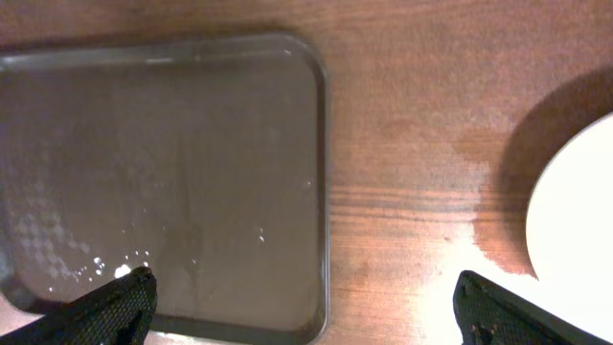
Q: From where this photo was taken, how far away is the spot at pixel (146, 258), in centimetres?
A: 34.2 centimetres
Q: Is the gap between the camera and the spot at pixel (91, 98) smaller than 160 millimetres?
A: no
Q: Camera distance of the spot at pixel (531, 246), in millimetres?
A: 243 millimetres
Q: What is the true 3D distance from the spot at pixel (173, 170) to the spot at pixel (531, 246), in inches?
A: 12.9 inches
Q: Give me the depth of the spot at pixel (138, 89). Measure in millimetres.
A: 315 millimetres
